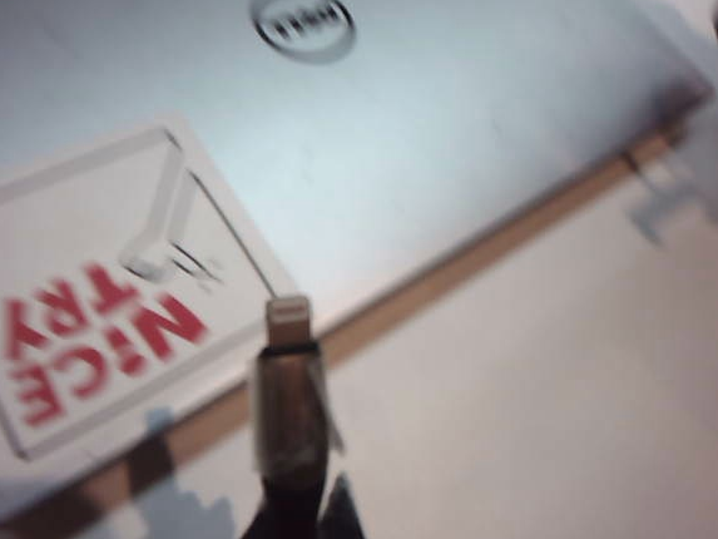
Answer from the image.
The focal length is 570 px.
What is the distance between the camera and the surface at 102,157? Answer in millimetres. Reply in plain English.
The depth of the surface at 102,157 is 184 millimetres.
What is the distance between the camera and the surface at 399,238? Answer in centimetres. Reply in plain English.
Measured from the camera, the surface at 399,238 is 19.5 centimetres away.
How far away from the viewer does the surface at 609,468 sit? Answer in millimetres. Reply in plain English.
The camera is separated from the surface at 609,468 by 195 millimetres.
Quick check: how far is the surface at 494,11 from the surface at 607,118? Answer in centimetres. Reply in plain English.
Straight-line distance, the surface at 494,11 to the surface at 607,118: 6.9 centimetres.
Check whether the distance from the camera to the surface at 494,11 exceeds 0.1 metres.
Yes.
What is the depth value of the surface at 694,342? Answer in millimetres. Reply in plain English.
The estimated depth of the surface at 694,342 from the camera is 224 millimetres.
